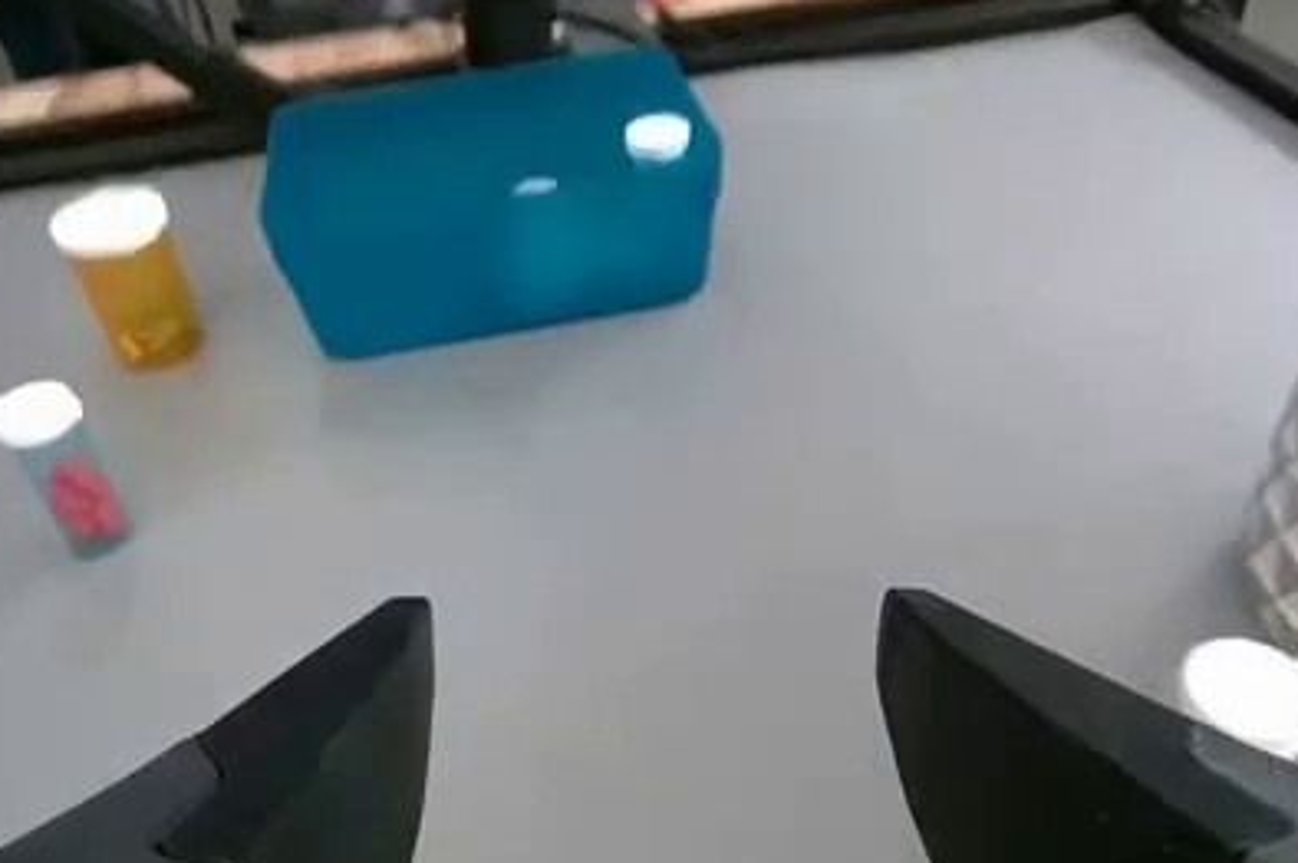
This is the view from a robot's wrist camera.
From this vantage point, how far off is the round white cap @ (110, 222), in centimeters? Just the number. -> 42.7
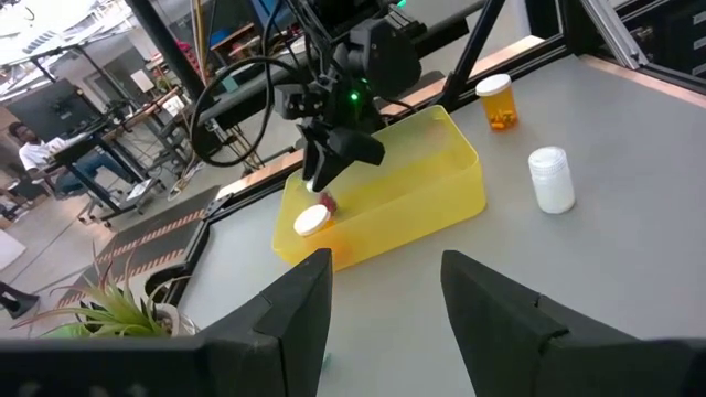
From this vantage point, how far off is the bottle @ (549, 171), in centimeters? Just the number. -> 32.2
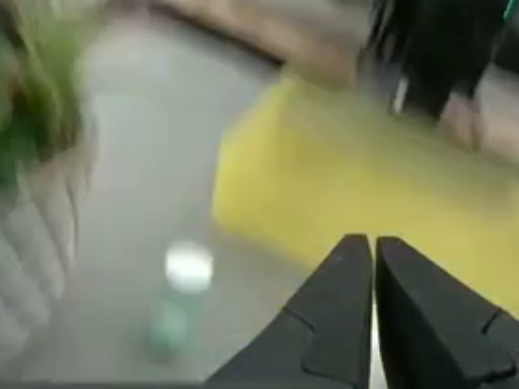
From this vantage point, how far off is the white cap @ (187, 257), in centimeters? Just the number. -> 32.5
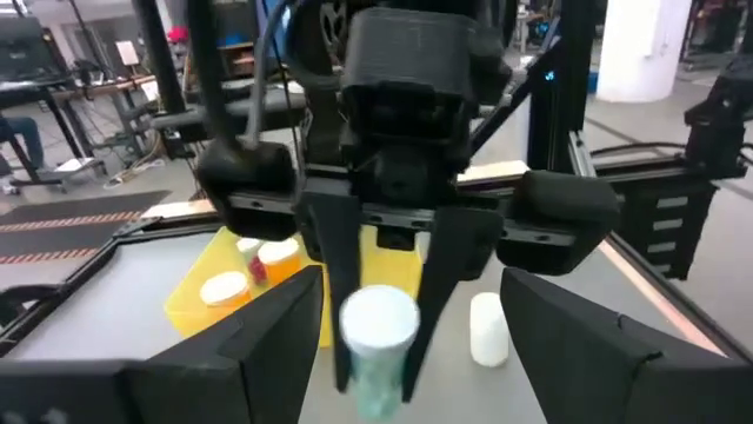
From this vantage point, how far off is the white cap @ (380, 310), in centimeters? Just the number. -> 13.2
